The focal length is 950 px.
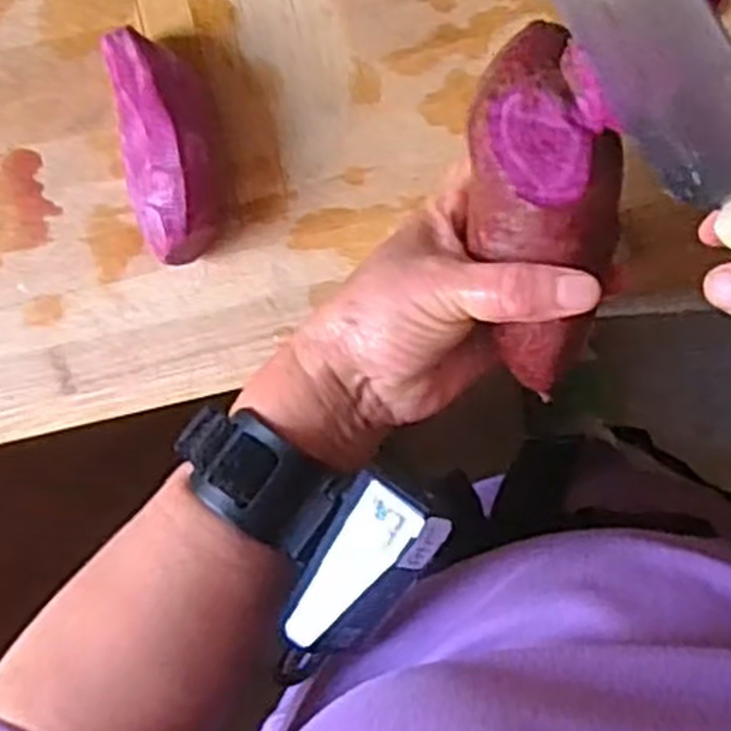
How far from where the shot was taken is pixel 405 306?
0.333 meters

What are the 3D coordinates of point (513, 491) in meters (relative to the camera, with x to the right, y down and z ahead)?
(0.071, 0.059, 0.448)

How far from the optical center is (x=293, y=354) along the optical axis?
1.148 feet

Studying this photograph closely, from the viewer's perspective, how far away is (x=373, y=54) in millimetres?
425

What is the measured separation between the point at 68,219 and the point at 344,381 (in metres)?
0.173

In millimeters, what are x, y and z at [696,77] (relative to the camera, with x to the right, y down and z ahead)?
(90, -79, 253)

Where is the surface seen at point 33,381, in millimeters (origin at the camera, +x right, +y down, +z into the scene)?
(-149, 6, 434)

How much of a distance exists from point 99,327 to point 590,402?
0.885 meters

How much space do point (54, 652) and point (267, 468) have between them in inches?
3.67

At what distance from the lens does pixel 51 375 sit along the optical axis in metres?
0.433

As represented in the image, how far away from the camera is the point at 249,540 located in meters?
0.341

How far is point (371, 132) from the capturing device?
428 mm

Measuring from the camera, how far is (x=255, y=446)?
0.339 meters

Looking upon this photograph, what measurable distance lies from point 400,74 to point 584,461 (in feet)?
0.687

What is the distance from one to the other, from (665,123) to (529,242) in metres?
0.061

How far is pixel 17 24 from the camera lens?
1.414ft

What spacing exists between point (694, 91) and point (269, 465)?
0.605 ft

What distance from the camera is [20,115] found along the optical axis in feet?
1.426
